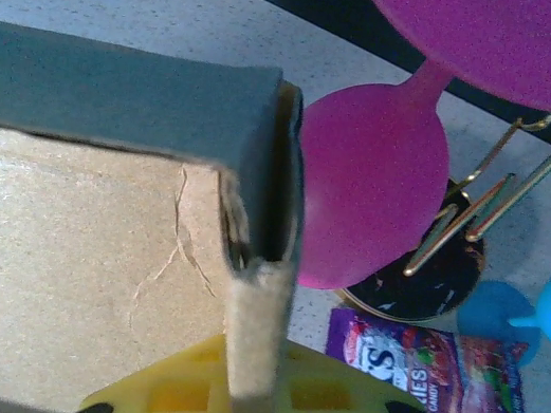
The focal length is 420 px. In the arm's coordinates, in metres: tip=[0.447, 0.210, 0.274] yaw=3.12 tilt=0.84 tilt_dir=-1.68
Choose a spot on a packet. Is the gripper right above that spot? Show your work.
Packet: at (464, 378)
Where the gripper would land: (215, 364)
Gap right in the image ≈ 0.187 m
Gap up in the image ≈ -0.012 m
Image right, in the arm's axes = (cos(yaw), sin(yaw)) = (cos(3.12), sin(3.12)) = (-1.000, 0.022)
Image up, in the arm's axes = (-sin(yaw), cos(yaw)) = (-0.022, -1.000)
Move = gap right × image right + gap up × image up = 0.187 × (-1.000, 0.022) + (-0.012) × (-0.022, -1.000) = (-0.187, 0.016) m
Target = tip + move = (0.447, 0.210) + (-0.187, 0.016) = (0.260, 0.226) m
Length of the move = √((-0.187)² + 0.016²) = 0.188 m
Lined up (within 0.02 m)? 0.188 ≥ 0.02, so no
